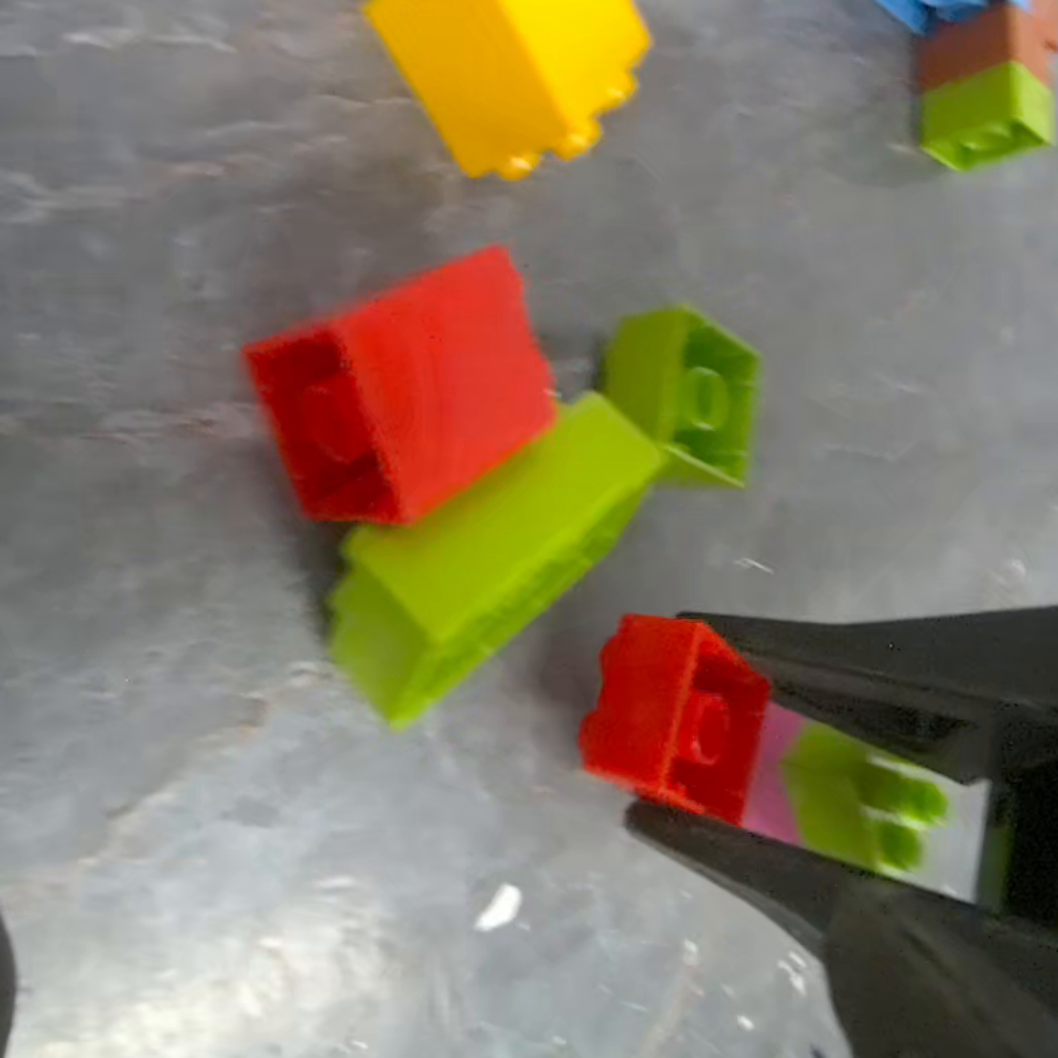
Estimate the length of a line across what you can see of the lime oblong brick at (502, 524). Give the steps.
Actual size ≈ 6.9 cm
Edges: (338, 664), (626, 420)
Apparent size = sqrt((626 - 338)^2 + (664 - 420)^2) = 377 px
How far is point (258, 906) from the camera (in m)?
0.16
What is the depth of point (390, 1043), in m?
0.17
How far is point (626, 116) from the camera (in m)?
0.23
